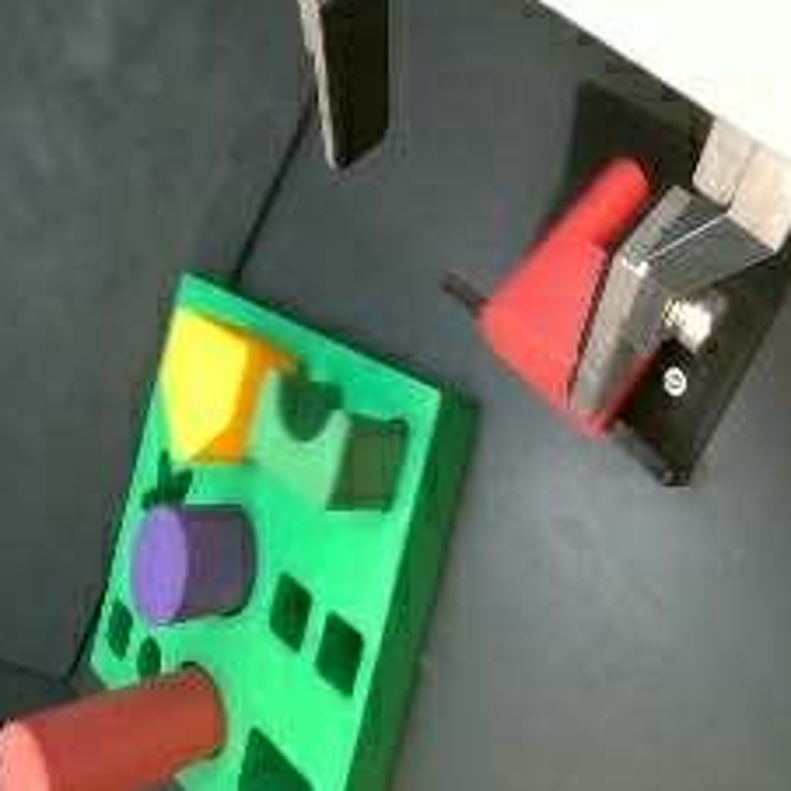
Query: From where this photo was taken, how far away is the board? A rough figure will do.
Result: 297 mm.
Query: What's the distance from my viewpoint to the purple peg? A rough figure will do.
Result: 294 mm.
Query: I'd like the real length of the purple peg, please. A rough figure will do.
Result: 65 mm.
Query: Now find how far the purple peg at pixel (190, 561) is from the board at pixel (397, 624). A rough figure will do.
Result: 114 mm.
